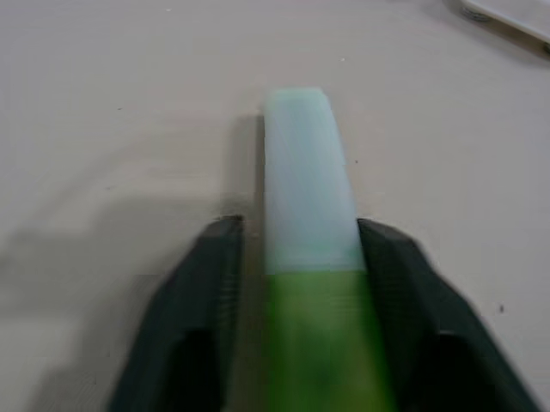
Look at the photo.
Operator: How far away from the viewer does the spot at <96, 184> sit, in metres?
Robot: ~0.115m.
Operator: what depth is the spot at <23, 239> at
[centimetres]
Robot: ~10.2cm.
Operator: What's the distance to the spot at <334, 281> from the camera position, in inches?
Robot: ~3.3in.
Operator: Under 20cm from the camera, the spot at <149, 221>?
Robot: Yes.
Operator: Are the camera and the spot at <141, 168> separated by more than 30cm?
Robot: No.
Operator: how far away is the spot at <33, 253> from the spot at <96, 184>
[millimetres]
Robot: ~29mm.
